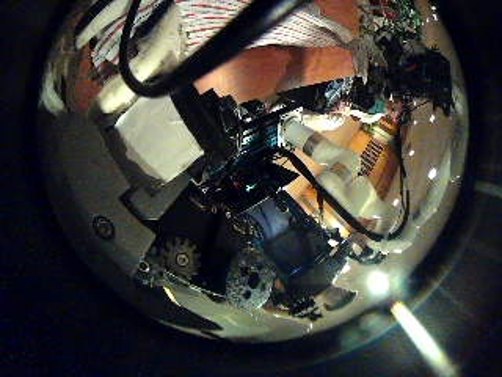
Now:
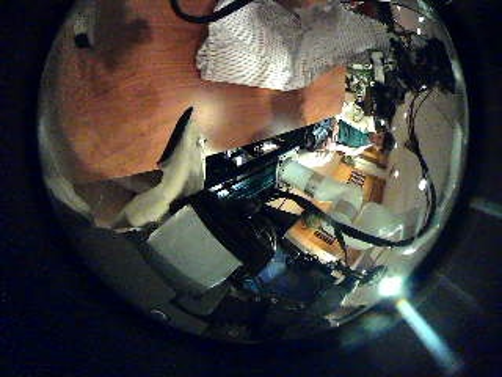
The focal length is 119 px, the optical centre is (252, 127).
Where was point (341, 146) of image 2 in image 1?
[356, 112]
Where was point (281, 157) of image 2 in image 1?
[283, 116]
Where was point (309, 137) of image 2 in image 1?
[321, 99]
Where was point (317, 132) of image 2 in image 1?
[329, 94]
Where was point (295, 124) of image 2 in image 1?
[292, 84]
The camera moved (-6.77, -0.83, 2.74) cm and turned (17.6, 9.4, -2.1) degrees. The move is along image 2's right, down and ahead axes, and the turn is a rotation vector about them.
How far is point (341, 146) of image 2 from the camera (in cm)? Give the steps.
Match in image 1: (356, 112)
Lens distortion: too large to triangulate
Depth by eye ≈ 104.5 cm
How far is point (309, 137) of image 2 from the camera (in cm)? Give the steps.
Match in image 1: (321, 99)
Lens distortion: too large to triangulate
Depth by eye ≈ 84.0 cm
